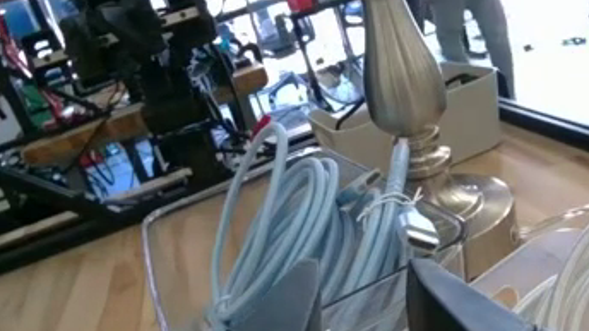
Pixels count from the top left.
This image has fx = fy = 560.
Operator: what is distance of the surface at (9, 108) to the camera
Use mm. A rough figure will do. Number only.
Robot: 1950
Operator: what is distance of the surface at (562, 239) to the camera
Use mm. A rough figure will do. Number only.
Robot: 274
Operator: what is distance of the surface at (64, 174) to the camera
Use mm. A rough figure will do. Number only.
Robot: 1726
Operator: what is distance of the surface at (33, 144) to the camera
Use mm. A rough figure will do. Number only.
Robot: 1760
